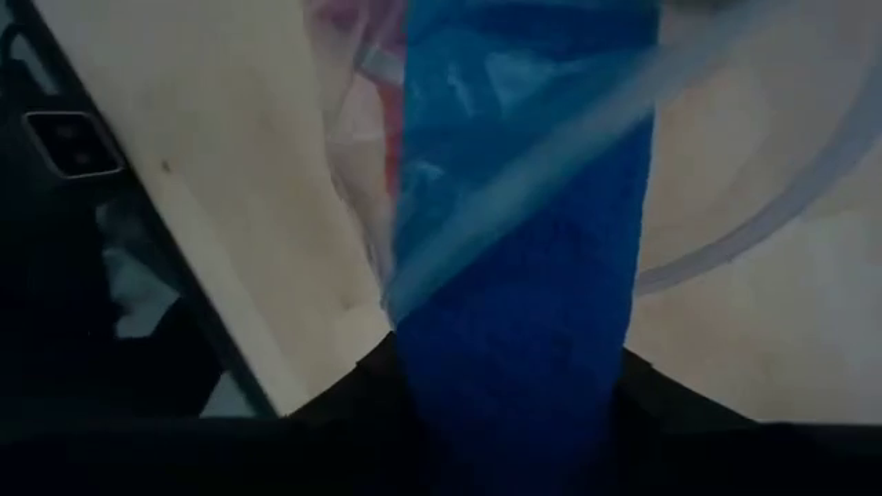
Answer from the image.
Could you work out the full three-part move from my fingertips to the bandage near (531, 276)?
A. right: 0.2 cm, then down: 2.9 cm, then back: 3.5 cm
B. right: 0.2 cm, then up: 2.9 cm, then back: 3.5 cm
B
